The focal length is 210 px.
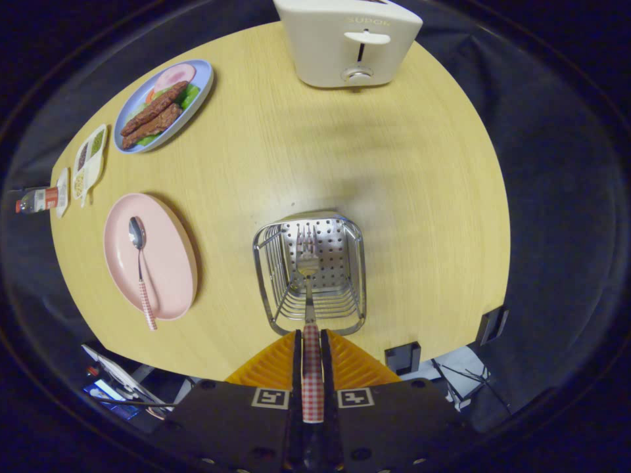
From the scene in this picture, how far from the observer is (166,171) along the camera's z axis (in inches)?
9.06

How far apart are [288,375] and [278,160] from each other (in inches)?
9.25

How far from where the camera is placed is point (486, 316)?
0.242 meters

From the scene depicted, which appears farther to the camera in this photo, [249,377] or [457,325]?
[457,325]

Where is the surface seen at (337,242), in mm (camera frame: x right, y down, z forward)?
(24, 8, 232)

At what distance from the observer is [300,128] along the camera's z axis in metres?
0.222

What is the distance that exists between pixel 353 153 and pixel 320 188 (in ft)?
0.207

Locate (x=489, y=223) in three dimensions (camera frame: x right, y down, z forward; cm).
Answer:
(25.8, -2.4, 23.4)

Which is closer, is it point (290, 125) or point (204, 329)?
point (290, 125)

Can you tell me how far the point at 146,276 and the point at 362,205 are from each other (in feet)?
1.122

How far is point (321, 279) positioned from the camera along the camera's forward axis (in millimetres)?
241

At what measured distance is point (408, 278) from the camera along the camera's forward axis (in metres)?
0.246

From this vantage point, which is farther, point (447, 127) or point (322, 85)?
point (447, 127)

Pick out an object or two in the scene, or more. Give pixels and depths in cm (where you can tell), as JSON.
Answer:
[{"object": "wire holder", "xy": [337, 254]}, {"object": "toaster", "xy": [348, 39]}, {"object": "bottle", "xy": [37, 200]}, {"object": "round wooden table", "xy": [404, 171], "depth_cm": 22.8}]

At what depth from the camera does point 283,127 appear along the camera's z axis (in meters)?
0.222

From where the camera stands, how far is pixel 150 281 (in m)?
0.249

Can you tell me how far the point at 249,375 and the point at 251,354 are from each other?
23.7 cm

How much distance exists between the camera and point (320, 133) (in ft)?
0.732
